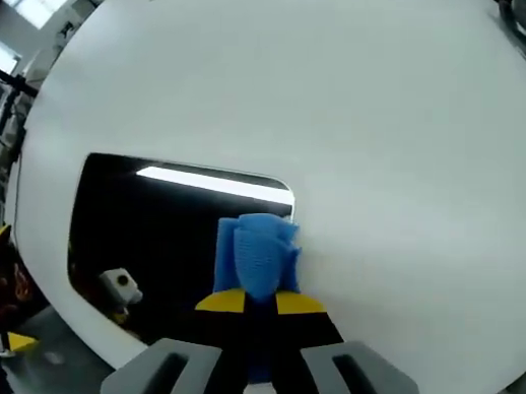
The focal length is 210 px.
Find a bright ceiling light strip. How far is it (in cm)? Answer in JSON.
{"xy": [272, 194], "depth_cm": 13.6}
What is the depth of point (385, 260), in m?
0.118
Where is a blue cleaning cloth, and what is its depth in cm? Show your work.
Pixel: (256, 255)
Edges: (256, 300), (258, 214)
Size in the image = sqrt((258 - 256)^2 + (300 - 214)^2) = 86 px
Real size: about 4.4 cm
Depth = focal length * real size / size in the image = 210 * 4.4 / 86 = 10.7 cm
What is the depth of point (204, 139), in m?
0.161
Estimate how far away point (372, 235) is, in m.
0.123
